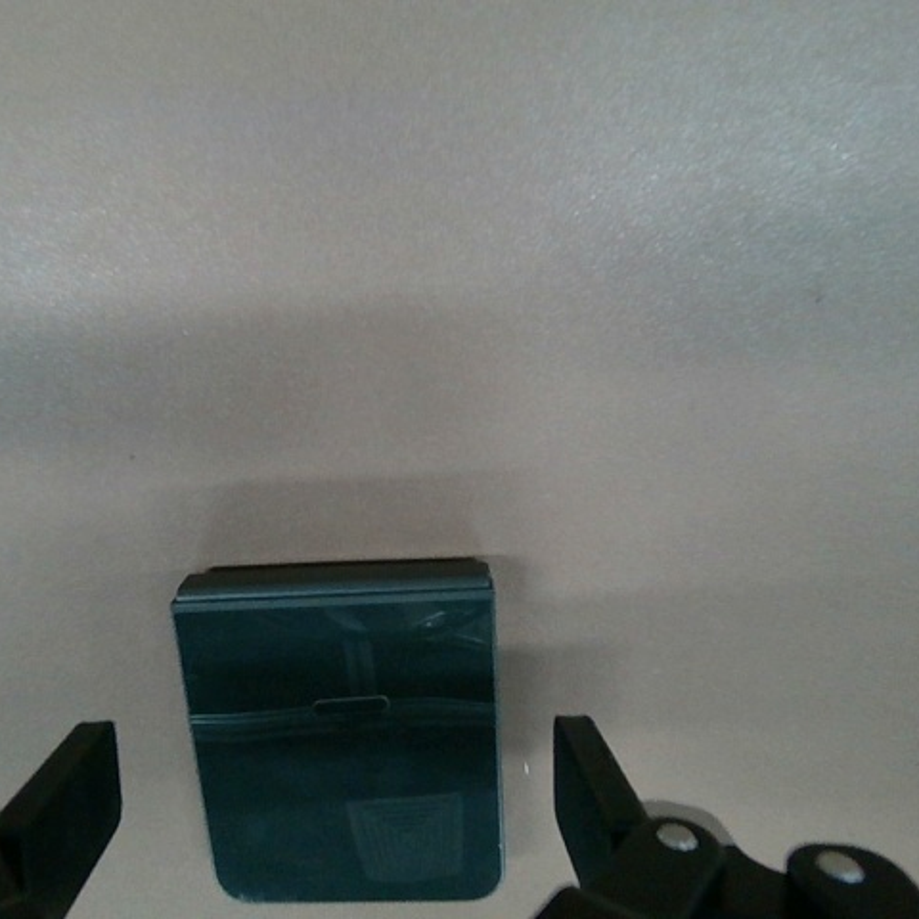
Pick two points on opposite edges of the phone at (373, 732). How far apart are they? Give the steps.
Physical span ≈ 6.9 cm
Opposite edges: (192, 738), (497, 728)
Span in pixels = sqrt((497 - 192)^2 + (738 - 728)^2) = 305 px
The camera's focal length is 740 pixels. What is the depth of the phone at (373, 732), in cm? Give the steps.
Depth = focal length * physical span / span in pixels = 740 * 6.9 / 305 = 16.7 cm
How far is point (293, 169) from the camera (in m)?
0.15
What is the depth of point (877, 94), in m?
0.14
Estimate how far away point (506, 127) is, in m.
0.15
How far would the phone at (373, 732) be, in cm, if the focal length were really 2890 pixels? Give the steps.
Depth = focal length * physical span / span in pixels = 2890 * 6.9 / 305 = 65.4 cm
